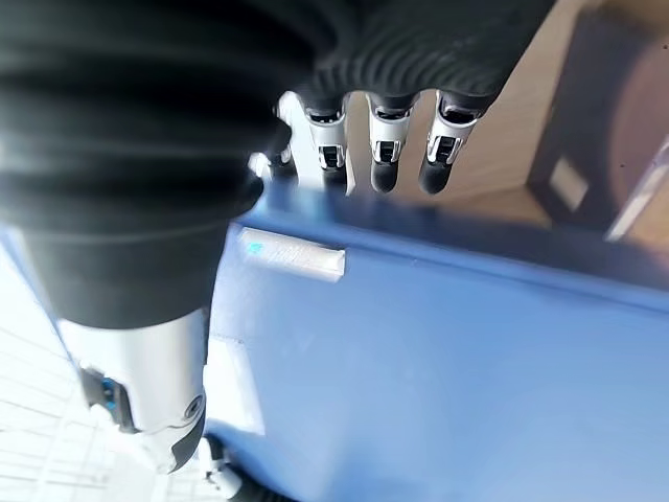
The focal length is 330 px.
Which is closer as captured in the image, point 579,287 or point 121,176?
point 121,176

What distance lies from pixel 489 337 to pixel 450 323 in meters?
0.02

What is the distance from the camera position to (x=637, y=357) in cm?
9.1

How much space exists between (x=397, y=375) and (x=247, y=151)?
0.13m

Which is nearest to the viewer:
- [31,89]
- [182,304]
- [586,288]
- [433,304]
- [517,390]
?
[31,89]

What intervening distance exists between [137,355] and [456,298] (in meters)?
0.09

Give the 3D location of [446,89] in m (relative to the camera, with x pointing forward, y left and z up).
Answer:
(0.080, -0.031, 0.042)

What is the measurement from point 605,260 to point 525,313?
0.02 meters

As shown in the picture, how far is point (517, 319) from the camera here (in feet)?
0.34

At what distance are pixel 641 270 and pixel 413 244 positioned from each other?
0.06m

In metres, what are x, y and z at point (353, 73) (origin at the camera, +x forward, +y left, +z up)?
(0.064, -0.007, 0.037)

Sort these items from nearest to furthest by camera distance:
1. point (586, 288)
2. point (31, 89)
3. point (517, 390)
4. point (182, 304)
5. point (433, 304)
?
point (31, 89) < point (182, 304) < point (586, 288) < point (433, 304) < point (517, 390)

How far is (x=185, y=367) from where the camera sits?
7.3cm

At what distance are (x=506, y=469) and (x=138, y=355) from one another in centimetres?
18.4

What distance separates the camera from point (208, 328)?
0.257ft

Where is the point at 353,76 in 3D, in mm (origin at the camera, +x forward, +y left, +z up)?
(65, -7, 37)

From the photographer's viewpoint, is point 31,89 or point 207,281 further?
point 207,281

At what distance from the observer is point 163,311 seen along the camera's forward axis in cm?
6.1

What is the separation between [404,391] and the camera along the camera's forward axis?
6.28 inches

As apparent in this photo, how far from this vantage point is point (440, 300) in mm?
108

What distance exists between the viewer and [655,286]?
0.08 meters

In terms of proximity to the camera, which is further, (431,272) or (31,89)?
(431,272)

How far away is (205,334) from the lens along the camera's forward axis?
0.08 meters
